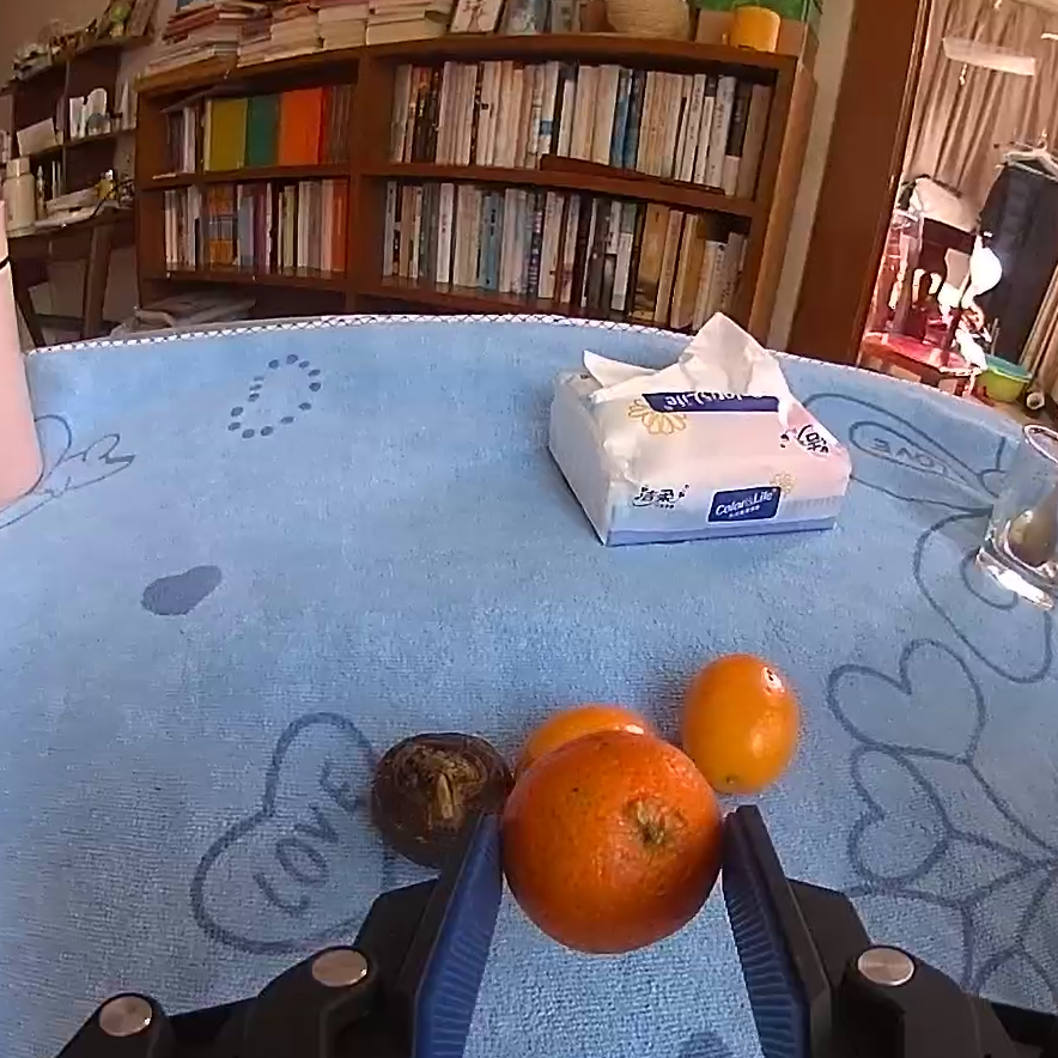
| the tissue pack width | 129 mm |
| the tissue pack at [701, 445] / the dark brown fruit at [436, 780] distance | 190 mm |
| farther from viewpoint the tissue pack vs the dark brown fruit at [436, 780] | The tissue pack |
